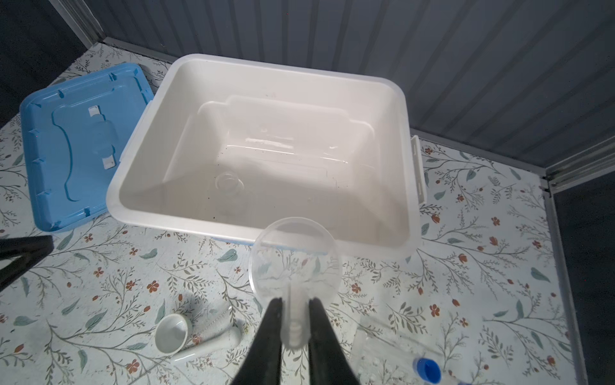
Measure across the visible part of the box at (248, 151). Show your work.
Real size ≈ 33.2 cm
Edge pixels: (131, 136), (417, 173)
Size in the image = √((417 − 131)² + (173 − 136)²) = 288 px
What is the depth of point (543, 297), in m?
0.360
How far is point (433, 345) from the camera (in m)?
0.327
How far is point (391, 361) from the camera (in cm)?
31.6
